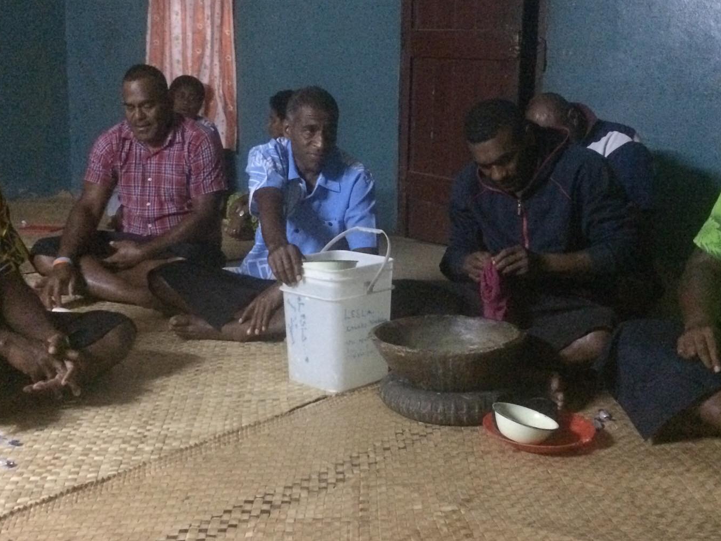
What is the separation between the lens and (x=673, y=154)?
4193 mm

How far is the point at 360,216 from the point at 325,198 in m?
0.15

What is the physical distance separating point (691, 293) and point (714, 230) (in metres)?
0.18

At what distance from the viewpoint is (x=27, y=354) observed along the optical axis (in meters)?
2.29

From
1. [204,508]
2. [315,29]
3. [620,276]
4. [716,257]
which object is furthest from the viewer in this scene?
[315,29]

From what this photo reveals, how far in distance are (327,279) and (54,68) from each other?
5.41 meters

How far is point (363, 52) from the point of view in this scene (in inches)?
213

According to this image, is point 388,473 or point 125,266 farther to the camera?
point 125,266

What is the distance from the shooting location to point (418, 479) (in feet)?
6.79

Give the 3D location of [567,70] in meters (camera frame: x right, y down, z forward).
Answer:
(1.08, -1.04, 4.50)

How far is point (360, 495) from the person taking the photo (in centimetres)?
198

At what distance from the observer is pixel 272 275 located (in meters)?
3.26

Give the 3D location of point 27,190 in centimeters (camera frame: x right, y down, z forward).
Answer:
(-269, -64, 702)

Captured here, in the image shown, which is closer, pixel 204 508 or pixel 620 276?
pixel 204 508

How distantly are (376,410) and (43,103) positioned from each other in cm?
549

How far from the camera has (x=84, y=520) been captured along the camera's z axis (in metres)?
1.85

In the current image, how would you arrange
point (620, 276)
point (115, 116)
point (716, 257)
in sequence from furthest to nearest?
point (115, 116) → point (620, 276) → point (716, 257)

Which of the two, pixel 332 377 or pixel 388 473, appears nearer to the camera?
pixel 388 473

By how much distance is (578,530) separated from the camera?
183 centimetres

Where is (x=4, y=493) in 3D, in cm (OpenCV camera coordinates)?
(-81, 50, 199)

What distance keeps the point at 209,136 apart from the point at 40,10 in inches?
163

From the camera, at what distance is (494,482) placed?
2.06 metres

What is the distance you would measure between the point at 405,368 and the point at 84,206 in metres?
1.74
